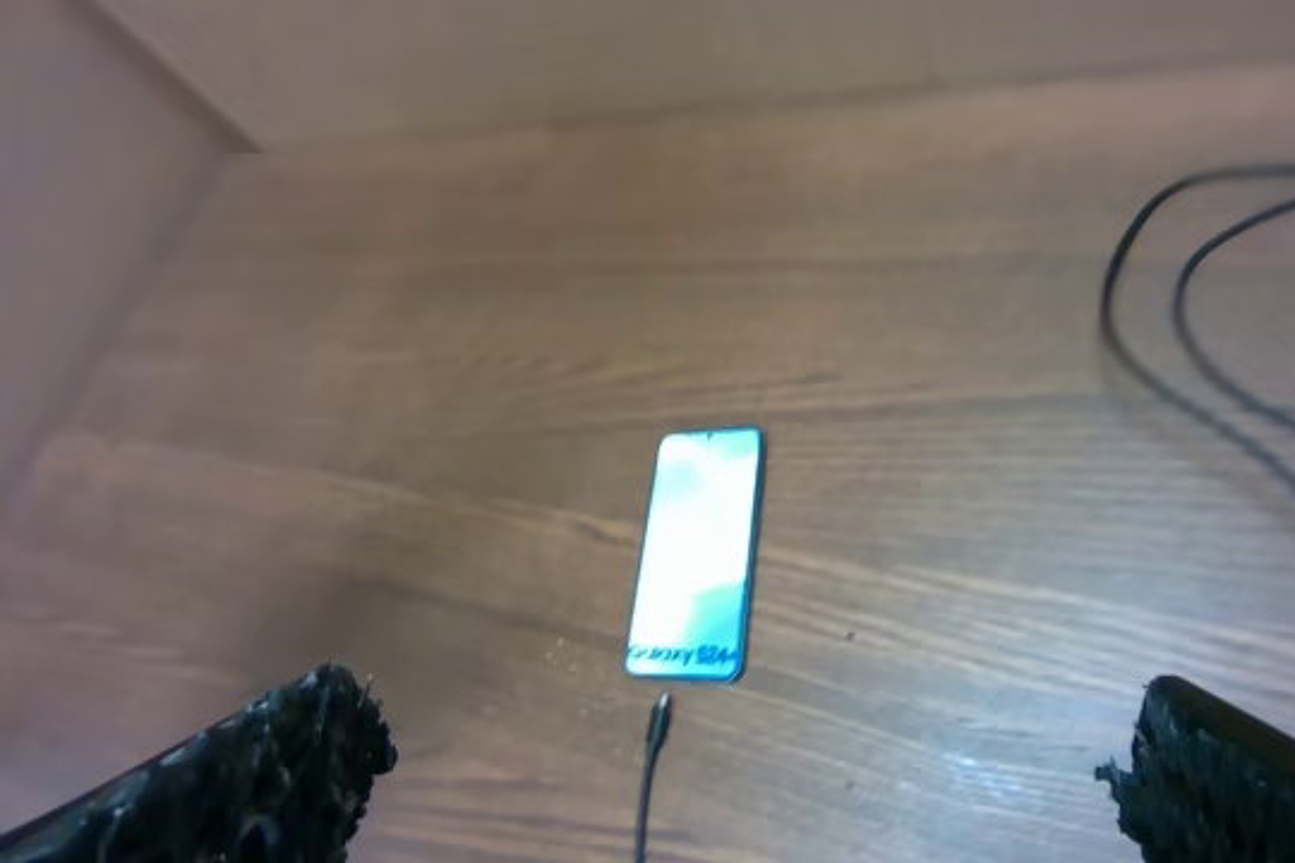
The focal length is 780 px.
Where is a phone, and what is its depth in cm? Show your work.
Position in the image: (706, 492)
Opposite edges: (683, 680), (707, 429)
Apparent size = sqrt((707 - 683)**2 + (680 - 429)**2) = 252 px
Physical size ~ 16.0 cm
Distance = focal length * physical size / apparent size = 780 * 16.0 / 252 = 49.5 cm
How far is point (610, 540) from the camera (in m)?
0.518
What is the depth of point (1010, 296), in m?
0.495
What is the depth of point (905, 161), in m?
0.575
